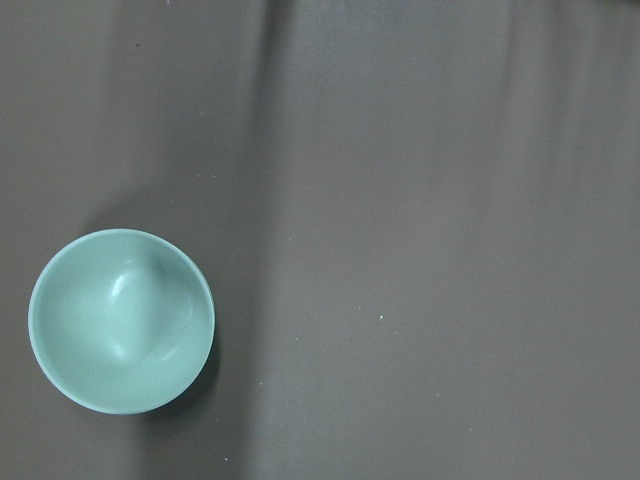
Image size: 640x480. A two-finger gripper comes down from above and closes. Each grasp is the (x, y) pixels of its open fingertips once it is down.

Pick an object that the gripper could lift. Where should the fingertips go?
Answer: [[154, 345], [182, 403]]

